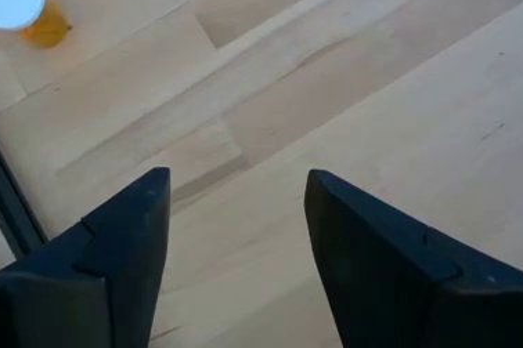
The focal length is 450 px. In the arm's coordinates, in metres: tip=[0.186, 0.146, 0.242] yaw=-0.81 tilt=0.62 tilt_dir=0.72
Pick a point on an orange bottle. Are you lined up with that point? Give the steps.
Orange bottle: pixel (15, 4)
Where the gripper would land if it went straight down: (204, 227)
Error right in the image: about -0.132 m
Error up in the image: about 0.146 m
Image right, in the arm's axes = (cos(yaw), sin(yaw)) = (cos(-0.81), sin(-0.81)) = (0.689, -0.724)
Image up, in the arm's axes = (-sin(yaw), cos(yaw)) = (0.724, 0.689)
Move = error right * image right + error up * image up = -0.132 * (0.689, -0.724) + 0.146 * (0.724, 0.689) = (0.015, 0.196) m
Target = tip + move = (0.186, 0.146) + (0.015, 0.196) = (0.201, 0.342) m
Length of the move = sqrt(0.015^2 + 0.196^2) = 0.197 m
Lined up (within 0.02 m)? 0.197 >= 0.02, so no
